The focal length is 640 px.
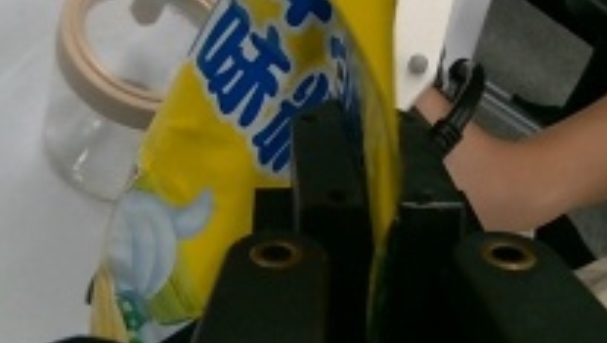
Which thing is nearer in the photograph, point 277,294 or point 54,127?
point 277,294

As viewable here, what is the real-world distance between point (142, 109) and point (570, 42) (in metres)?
1.627

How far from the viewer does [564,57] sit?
5.359ft

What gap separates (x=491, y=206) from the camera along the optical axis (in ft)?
1.066

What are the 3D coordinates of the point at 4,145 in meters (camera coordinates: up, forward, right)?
(0.013, 0.316, -0.151)

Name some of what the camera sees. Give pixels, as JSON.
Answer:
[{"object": "pouch", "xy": [297, 71]}]

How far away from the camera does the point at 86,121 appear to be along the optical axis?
304 millimetres

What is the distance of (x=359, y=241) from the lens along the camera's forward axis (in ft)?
0.274

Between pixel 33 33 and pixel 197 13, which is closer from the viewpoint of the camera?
pixel 197 13

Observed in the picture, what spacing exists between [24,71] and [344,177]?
0.981ft

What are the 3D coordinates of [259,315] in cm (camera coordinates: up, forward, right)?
(-1.4, 6.5, -0.4)

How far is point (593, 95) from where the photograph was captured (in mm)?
492

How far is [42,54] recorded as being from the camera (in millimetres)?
347

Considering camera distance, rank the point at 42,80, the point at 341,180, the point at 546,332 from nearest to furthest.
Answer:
the point at 546,332, the point at 341,180, the point at 42,80

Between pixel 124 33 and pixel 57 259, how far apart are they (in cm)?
11.7

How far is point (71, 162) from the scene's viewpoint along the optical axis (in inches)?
12.38

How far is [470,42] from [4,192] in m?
0.359

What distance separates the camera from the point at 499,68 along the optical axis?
1565 mm
